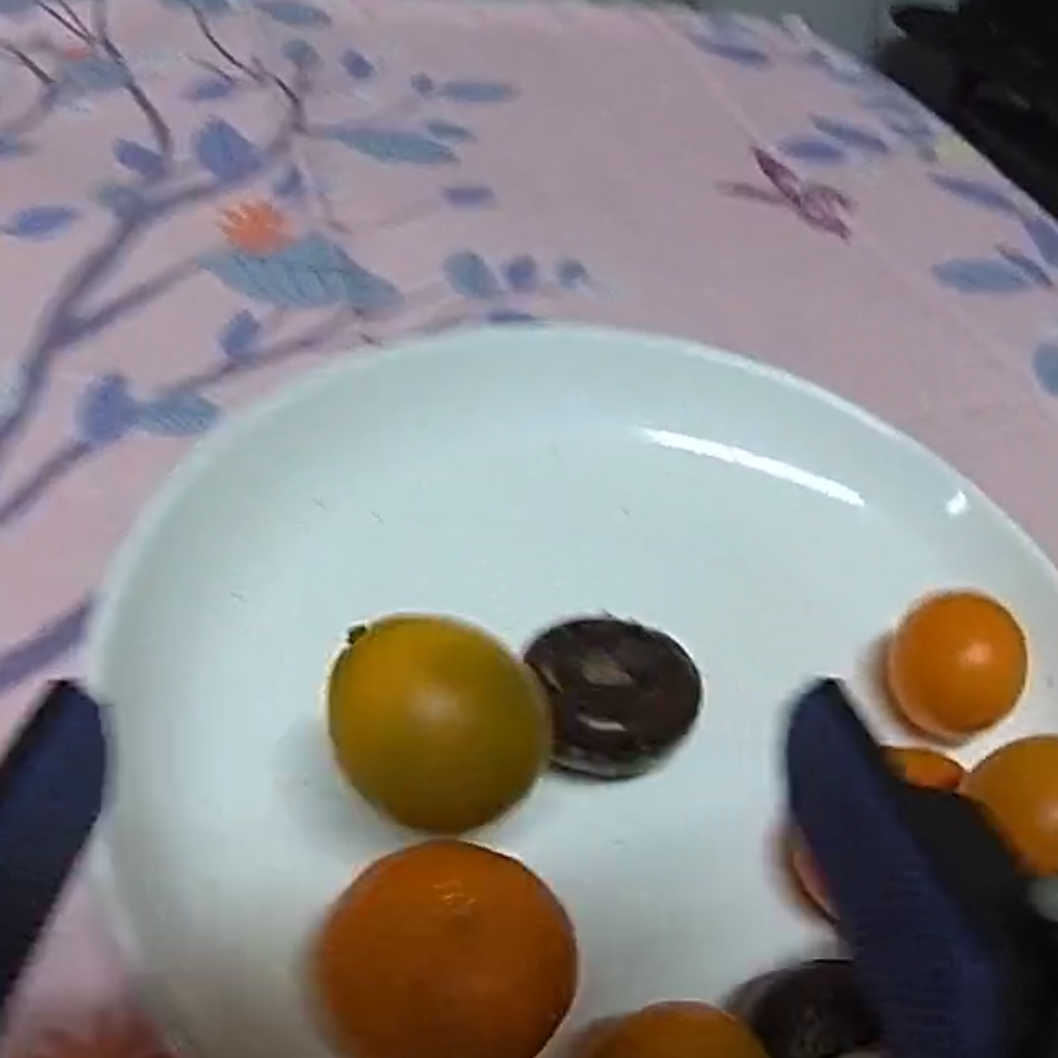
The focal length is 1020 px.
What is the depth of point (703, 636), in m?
0.256
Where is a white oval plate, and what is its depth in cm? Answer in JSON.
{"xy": [507, 482], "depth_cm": 28.1}
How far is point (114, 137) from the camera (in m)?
0.398
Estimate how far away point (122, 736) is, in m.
0.185
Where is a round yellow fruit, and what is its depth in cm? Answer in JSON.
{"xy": [434, 705], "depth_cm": 17.4}
